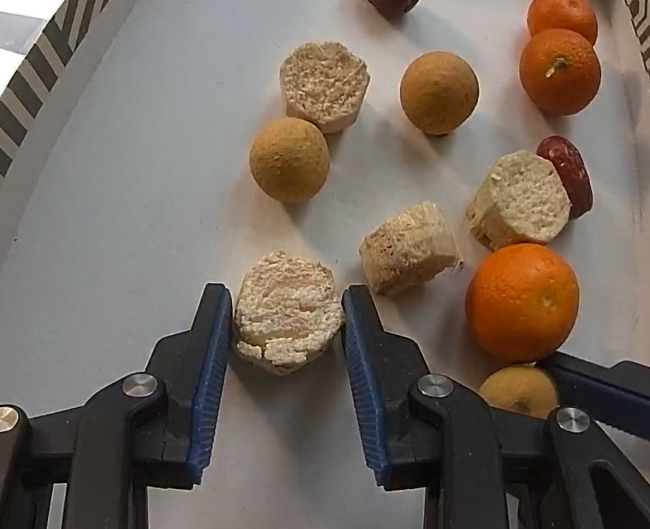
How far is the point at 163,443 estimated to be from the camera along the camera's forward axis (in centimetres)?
7.3

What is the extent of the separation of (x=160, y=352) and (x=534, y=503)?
0.267 feet

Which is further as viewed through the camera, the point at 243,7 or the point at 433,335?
the point at 243,7

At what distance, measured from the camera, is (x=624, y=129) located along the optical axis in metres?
0.162

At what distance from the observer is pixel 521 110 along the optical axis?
158 millimetres

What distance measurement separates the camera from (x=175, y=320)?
0.423 feet

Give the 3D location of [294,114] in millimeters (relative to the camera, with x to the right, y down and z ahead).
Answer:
(-9, -46, 137)

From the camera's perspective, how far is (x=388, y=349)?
98 millimetres

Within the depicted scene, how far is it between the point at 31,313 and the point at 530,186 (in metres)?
0.158

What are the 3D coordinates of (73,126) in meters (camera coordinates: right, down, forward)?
(-0.088, -0.046, 0.139)

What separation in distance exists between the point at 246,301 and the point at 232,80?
0.082m

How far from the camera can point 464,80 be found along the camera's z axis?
133 mm

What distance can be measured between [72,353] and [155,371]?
5.4cm

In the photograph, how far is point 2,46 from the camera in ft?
3.404

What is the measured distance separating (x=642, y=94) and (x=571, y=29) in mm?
45

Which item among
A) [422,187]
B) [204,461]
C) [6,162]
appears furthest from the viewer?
[422,187]

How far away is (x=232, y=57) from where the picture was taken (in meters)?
0.153

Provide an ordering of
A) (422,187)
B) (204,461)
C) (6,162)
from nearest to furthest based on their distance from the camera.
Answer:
(204,461) → (6,162) → (422,187)

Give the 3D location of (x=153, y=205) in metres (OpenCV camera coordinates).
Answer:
(-0.053, -0.018, 0.136)

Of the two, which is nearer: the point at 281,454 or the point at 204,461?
the point at 204,461

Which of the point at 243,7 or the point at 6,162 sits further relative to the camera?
the point at 243,7

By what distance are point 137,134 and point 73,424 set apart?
102mm

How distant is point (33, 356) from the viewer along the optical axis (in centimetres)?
12.0
